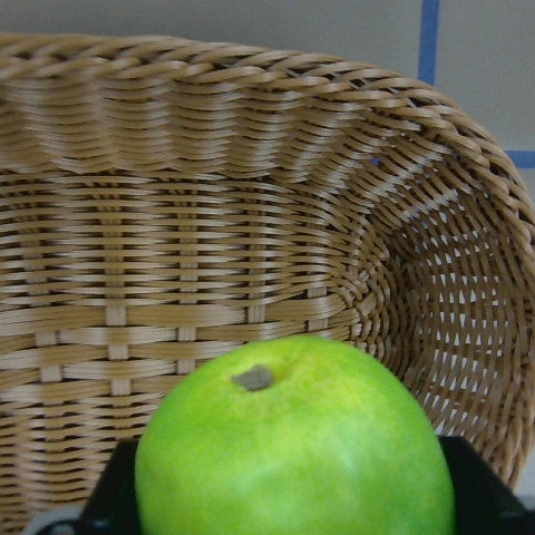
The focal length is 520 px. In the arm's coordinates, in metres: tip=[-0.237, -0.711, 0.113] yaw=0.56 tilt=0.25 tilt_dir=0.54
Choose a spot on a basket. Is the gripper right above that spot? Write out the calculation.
Basket: at (119, 211)
Spot straight below the gripper: (223, 361)
Error right in the image ≈ -0.046 m
Error up in the image ≈ 0.076 m
Image right, in the arm's axes = (cos(yaw), sin(yaw)) = (cos(0.56), sin(0.56)) = (0.847, 0.531)
Image up, in the arm's axes = (-sin(yaw), cos(yaw)) = (-0.531, 0.847)
Move = error right × image right + error up × image up = -0.046 × (0.847, 0.531) + 0.076 × (-0.531, 0.847) = (-0.079, 0.040) m
Goal = tip + move = (-0.237, -0.711) + (-0.079, 0.040) = (-0.316, -0.671) m
Length of the move = √((-0.079)² + 0.040²) = 0.089 m
Lined up (within 0.02 m)? 0.089 ≥ 0.02, so no
